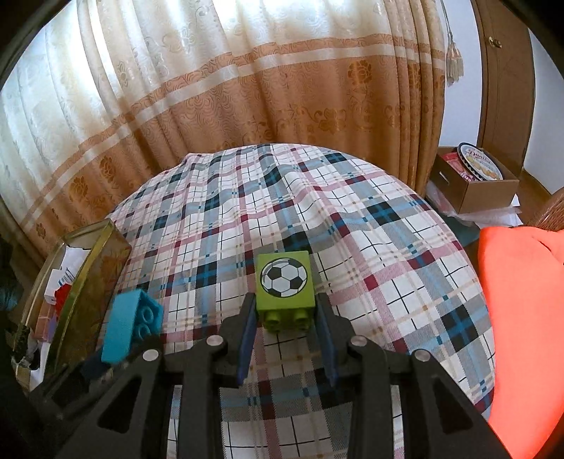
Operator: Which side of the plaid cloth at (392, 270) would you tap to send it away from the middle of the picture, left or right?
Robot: left
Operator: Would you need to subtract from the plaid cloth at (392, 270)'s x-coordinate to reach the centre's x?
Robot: yes
